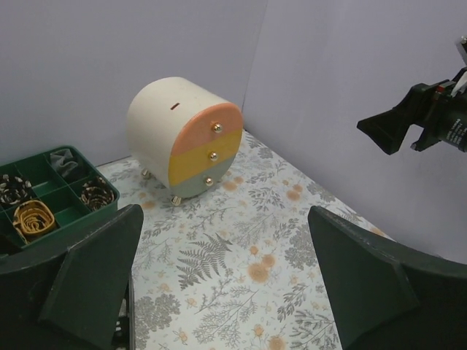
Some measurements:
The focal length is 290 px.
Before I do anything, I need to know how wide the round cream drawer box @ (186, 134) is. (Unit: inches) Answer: 11 inches.
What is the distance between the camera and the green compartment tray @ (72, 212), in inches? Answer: 25 inches.
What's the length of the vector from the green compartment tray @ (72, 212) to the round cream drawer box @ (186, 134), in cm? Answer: 31 centimetres.
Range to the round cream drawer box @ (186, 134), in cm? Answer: 56 centimetres.
